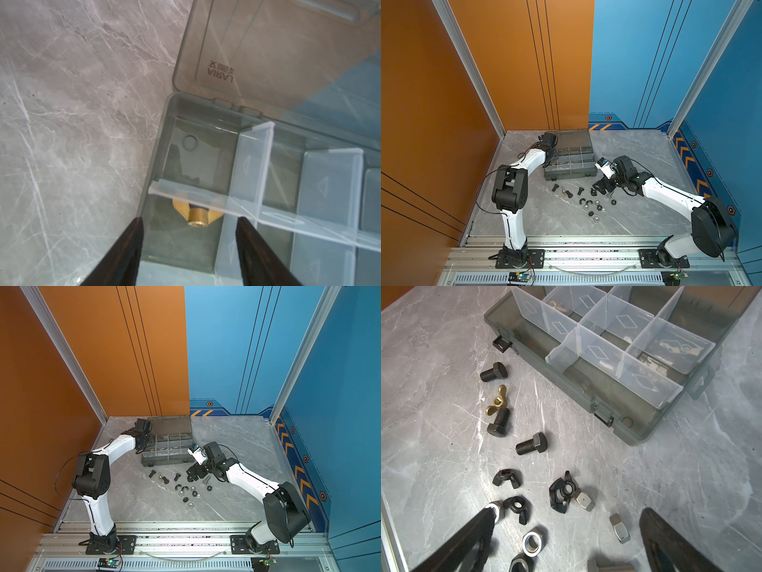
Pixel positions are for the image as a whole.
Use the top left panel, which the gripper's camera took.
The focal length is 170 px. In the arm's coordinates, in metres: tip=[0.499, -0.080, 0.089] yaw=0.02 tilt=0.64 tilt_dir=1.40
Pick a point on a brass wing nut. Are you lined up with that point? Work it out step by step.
Brass wing nut: at (197, 217)
Going straight down, the gripper lands at: (179, 203)
Error right in the picture ~ 0.015 m
Error up in the picture ~ -0.010 m
Picture right, in the arm's axes = (cos(yaw), sin(yaw)) = (cos(0.02), sin(0.02)) = (1.000, 0.020)
Picture up, in the arm's axes = (-sin(yaw), cos(yaw)) = (-0.020, 1.000)
Move = error right * picture right + error up * picture up = 0.015 * (1.000, 0.020) + (-0.010) * (-0.020, 1.000) = (0.015, -0.010) m
New position = tip + move = (0.499, -0.080) + (0.015, -0.010) = (0.514, -0.090) m
Length of the move = sqrt(0.015**2 + (-0.010)**2) = 0.018 m
Lined up (within 0.02 m)? 0.018 < 0.02, so yes
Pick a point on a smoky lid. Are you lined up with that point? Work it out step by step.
Smoky lid: at (297, 45)
Going straight down, the gripper lands at: (179, 203)
Error right in the picture ~ 0.135 m
Error up in the picture ~ 0.155 m
Picture right, in the arm's axes = (cos(yaw), sin(yaw)) = (cos(0.02), sin(0.02)) = (1.000, 0.020)
Picture up, in the arm's axes = (-sin(yaw), cos(yaw)) = (-0.020, 1.000)
Move = error right * picture right + error up * picture up = 0.135 * (1.000, 0.020) + 0.155 * (-0.020, 1.000) = (0.132, 0.158) m
New position = tip + move = (0.499, -0.080) + (0.132, 0.158) = (0.631, 0.078) m
Length of the move = sqrt(0.132**2 + 0.158**2) = 0.206 m
Lined up (within 0.02 m)? 0.206 >= 0.02, so no
